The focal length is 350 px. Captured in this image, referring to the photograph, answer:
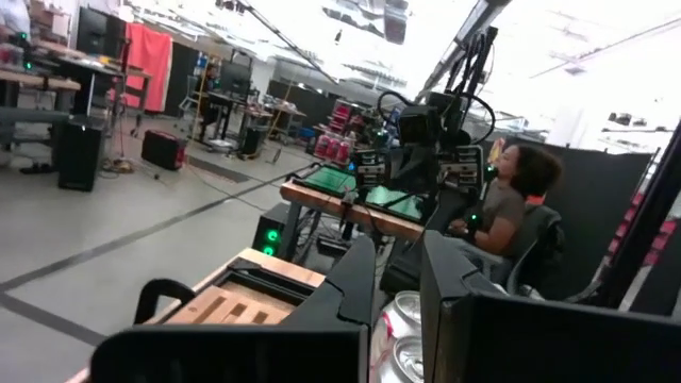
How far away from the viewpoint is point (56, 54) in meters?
3.160

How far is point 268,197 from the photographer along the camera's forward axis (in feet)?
14.749

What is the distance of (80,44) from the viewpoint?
141.36 inches

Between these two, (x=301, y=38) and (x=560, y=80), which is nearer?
(x=560, y=80)

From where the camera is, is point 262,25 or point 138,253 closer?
point 138,253

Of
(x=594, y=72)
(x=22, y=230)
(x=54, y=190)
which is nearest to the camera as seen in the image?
(x=22, y=230)

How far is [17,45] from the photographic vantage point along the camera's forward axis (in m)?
2.889

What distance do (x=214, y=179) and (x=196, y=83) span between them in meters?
2.015

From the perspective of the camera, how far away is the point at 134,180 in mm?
3667

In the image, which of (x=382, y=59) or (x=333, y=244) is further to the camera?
(x=382, y=59)

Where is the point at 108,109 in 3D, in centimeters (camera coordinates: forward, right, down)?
(431.5, -296.4, -107.9)

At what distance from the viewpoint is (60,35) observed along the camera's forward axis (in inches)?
161.13

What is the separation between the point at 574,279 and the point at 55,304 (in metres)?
3.821

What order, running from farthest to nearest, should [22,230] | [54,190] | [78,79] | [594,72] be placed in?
1. [594,72]
2. [78,79]
3. [54,190]
4. [22,230]

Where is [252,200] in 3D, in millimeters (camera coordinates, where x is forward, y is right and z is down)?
(4226, -1100, 75)

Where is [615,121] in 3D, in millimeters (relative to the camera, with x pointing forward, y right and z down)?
(4216, 3375, -898)

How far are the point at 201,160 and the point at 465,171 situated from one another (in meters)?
5.265

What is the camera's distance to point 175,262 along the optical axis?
7.785 ft

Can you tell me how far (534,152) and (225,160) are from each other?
4.678m

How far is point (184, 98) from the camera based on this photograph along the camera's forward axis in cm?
571.6

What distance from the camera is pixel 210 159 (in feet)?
17.553

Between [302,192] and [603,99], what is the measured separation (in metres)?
4.429

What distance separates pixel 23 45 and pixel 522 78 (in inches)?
221.25
